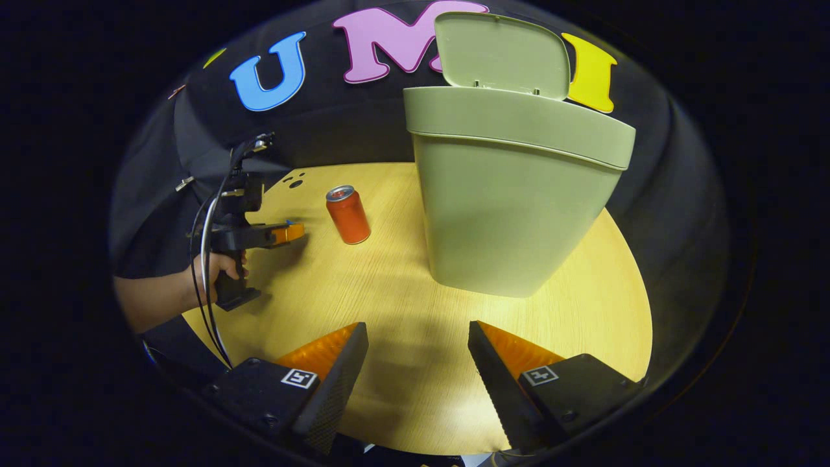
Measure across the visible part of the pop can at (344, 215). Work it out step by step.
Physical span: about 6.0 cm
Endpoints: (332, 220), (364, 209)
Apparent span = sqrt((364 - 332)^2 + (220 - 209)^2) = 34 px
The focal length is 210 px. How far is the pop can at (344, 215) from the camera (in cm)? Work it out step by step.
Distance = focal length * physical span / apparent span = 210 * 6.0 / 34 = 37.1 cm
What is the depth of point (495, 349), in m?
0.097
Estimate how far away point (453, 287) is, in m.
0.294
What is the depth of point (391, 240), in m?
0.390
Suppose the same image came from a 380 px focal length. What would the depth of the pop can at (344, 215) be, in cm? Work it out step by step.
Distance = focal length * physical span / apparent span = 380 * 6.0 / 34 = 67.1 cm
